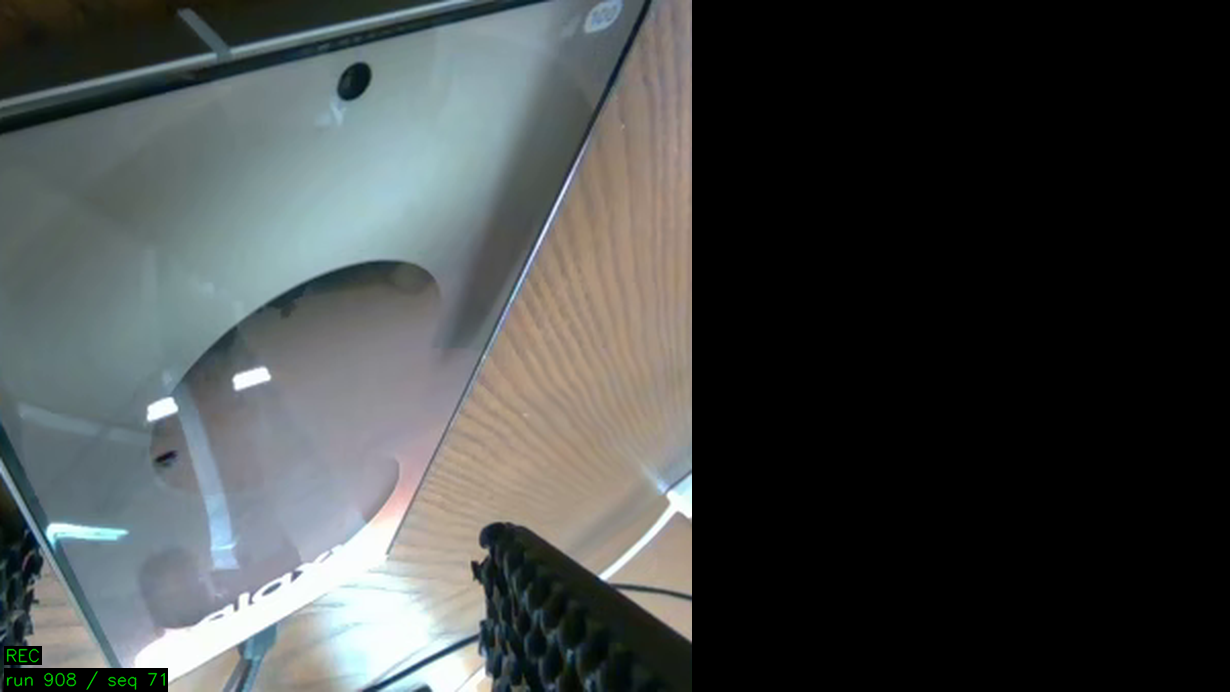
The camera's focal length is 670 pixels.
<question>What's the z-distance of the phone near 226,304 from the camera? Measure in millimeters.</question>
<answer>70</answer>
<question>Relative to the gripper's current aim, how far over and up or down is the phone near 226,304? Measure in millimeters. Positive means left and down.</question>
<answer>(4, -44)</answer>
